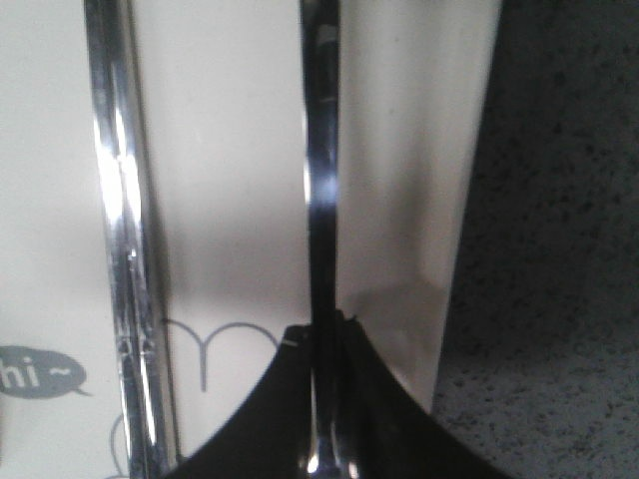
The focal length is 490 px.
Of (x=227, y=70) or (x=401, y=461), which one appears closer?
(x=401, y=461)

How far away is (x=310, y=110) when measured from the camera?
0.096m

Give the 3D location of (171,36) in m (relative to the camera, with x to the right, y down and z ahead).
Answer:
(-0.033, -0.043, 0.112)

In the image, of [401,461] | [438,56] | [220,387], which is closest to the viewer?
[401,461]

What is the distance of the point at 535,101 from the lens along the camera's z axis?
11.6 cm

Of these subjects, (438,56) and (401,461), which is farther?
(438,56)

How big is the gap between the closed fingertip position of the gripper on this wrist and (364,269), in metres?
0.026

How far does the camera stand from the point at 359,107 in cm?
11.6

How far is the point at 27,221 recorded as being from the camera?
12.8cm

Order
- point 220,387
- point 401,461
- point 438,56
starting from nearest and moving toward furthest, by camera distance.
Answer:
point 401,461, point 438,56, point 220,387

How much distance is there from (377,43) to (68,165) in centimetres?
8.0

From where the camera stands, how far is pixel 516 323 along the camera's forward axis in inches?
5.30

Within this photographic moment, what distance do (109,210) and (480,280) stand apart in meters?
0.098

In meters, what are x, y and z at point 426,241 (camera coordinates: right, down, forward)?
(0.028, 0.004, 0.127)

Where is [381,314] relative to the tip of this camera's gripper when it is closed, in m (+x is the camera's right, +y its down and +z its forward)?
(0.015, -0.008, 0.017)

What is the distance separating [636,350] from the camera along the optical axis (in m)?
0.136

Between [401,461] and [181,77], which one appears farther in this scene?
[181,77]

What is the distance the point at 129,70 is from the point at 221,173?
0.031 m

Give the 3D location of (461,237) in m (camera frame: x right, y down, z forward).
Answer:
(0.037, 0.002, 0.127)

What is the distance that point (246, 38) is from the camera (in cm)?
11.2

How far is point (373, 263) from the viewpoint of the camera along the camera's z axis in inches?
5.07

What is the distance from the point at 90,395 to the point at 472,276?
115 millimetres

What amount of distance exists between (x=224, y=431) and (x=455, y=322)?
0.266 ft

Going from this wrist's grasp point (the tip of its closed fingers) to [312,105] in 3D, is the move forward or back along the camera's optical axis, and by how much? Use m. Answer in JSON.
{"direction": "back", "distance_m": 0.021}

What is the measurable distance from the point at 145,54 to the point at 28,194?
0.047 meters

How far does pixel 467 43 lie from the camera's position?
0.363ft

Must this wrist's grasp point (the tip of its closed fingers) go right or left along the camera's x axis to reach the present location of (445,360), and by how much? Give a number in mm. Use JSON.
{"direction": "right", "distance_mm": 33}
